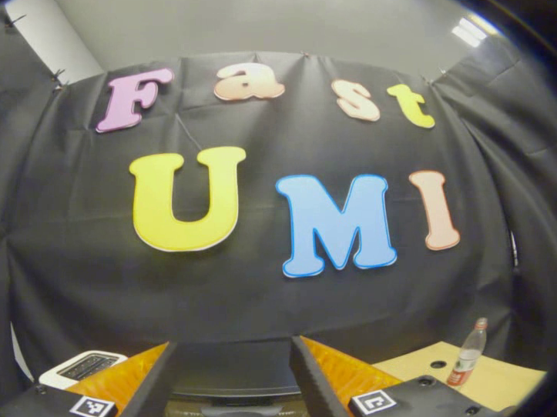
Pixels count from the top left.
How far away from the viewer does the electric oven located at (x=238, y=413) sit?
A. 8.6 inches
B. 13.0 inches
A. 8.6 inches
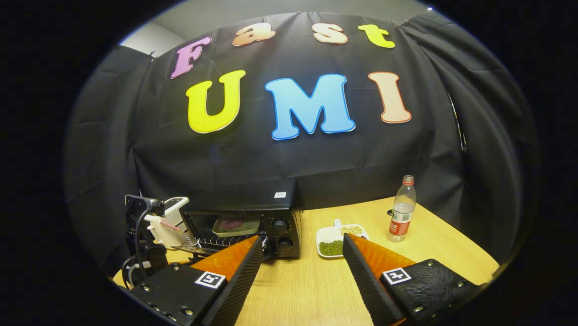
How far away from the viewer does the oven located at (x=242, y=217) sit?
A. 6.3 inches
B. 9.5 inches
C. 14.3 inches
C. 14.3 inches
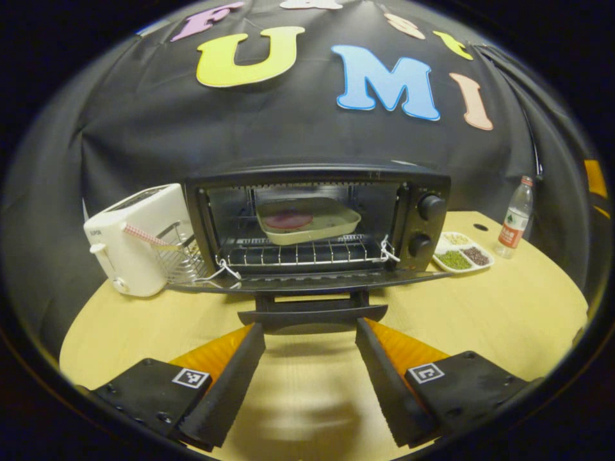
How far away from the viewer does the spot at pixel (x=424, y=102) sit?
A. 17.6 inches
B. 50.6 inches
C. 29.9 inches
A. 17.6 inches
